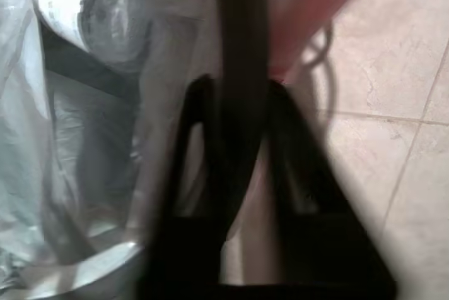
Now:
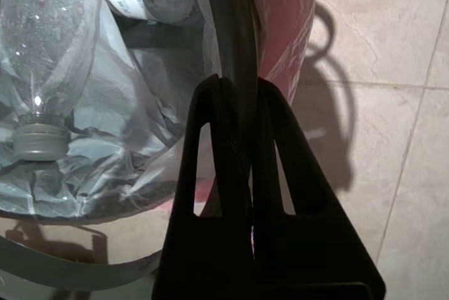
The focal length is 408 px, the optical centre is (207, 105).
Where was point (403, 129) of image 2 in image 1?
[395, 164]
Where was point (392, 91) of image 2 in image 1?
[386, 124]
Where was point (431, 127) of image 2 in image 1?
[424, 164]
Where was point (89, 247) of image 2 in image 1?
hidden
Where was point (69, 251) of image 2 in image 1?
hidden
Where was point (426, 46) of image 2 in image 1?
[426, 77]
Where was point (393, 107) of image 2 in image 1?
[386, 140]
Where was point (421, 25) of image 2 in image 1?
[423, 54]
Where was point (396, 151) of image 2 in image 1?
[386, 187]
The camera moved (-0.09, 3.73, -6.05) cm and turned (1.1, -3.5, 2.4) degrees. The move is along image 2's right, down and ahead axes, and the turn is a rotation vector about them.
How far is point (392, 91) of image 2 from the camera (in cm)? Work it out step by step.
Same point in image 1: (386, 124)
Lens distortion: small
With the camera's turn undone = (386, 124) rotated by (-1.1, 3.5, -2.4) degrees = (418, 124)
Shift in y = 124 - 91 = 33 px
Pixels from centre = 124 - 105 = 19 px
Depth = (focal length × move down - pixels from centre × move ahead) / shift = (408 × 3.73 - 19 × (-6.05)) / 33 = (1521.84 - (-114.95)) / 33 = 1636.79 / 33 = 49.6 cm
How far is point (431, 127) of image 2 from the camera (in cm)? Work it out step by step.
Same point in image 1: (424, 164)
Lens distortion: small
With the camera's turn undone = (424, 164) rotated by (-1.1, 3.5, -2.4) degrees = (460, 164)
Shift in y = 164 - 127 = 37 px
Pixels from centre = 164 - 105 = 59 px
Depth = (focal length × move down - pixels from centre × move ahead) / shift = (408 × 3.73 - 59 × (-6.05)) / 37 = (1521.84 - (-356.95)) / 37 = 1878.79 / 37 = 50.8 cm
